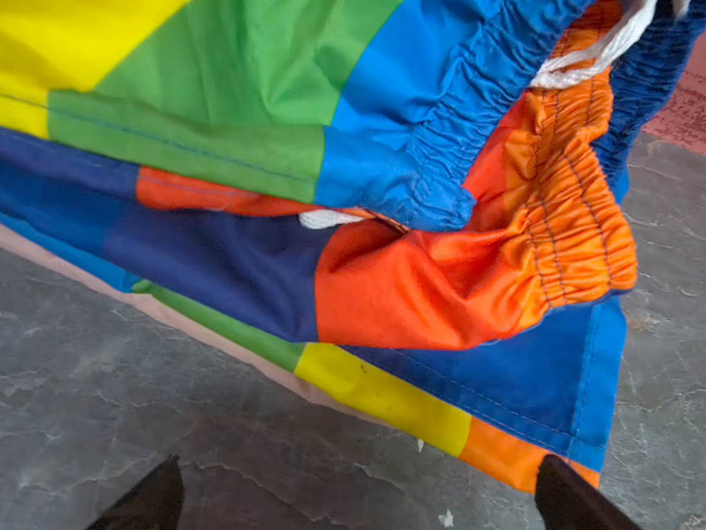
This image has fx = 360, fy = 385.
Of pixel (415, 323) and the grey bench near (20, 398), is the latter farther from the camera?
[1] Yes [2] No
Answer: [1]
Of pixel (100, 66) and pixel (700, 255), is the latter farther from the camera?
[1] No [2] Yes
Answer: [2]
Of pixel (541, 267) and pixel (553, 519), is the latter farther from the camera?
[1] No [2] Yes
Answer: [1]
